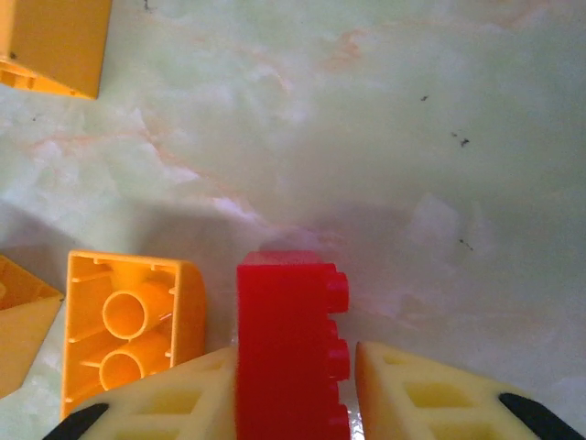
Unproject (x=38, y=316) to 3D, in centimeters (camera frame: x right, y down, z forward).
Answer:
(-8.1, 3.0, 11.1)

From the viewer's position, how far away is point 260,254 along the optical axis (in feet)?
0.326

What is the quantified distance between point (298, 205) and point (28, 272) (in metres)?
0.094

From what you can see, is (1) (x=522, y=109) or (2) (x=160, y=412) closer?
(2) (x=160, y=412)

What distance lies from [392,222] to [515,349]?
4.9 centimetres

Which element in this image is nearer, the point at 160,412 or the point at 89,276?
the point at 160,412

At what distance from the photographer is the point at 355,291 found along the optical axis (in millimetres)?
105

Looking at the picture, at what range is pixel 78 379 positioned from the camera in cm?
9.6

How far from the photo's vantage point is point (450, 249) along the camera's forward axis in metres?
0.101

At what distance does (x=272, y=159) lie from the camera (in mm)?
108

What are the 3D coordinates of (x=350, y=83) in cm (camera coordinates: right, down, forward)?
(1.6, -4.0, 10.5)

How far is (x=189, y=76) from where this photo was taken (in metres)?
0.111

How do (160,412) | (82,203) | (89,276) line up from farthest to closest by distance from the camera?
1. (82,203)
2. (89,276)
3. (160,412)

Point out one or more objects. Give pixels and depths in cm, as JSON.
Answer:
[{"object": "upturned yellow brick", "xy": [133, 325], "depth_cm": 9.5}, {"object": "table", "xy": [412, 137], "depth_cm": 10.2}, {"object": "red brick", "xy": [288, 302], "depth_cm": 7.3}]

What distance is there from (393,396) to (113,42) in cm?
12.9

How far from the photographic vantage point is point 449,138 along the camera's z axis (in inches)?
3.97

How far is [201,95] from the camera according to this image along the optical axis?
4.37 inches
